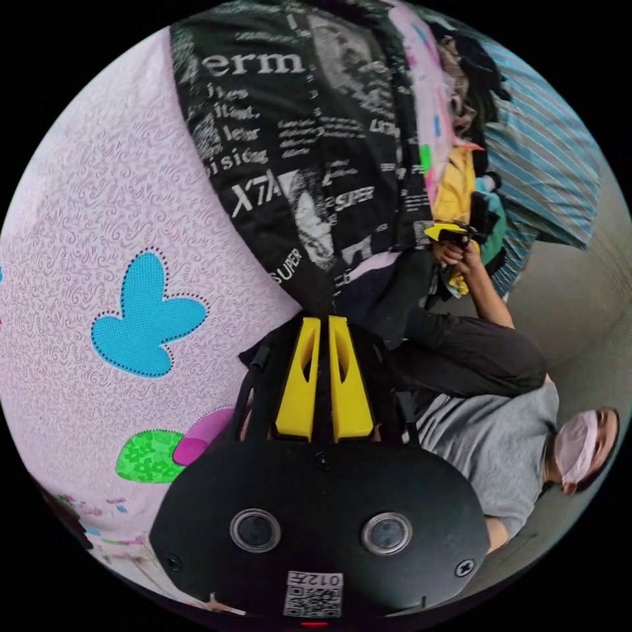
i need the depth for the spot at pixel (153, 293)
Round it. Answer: 11 centimetres
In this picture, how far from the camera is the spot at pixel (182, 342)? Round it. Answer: 15 centimetres
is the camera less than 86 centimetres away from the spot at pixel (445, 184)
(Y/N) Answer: Y
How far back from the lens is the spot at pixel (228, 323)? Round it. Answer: 18 centimetres
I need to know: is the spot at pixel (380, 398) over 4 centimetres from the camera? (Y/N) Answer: Y
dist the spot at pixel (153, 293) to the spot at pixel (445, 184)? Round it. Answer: 81 centimetres
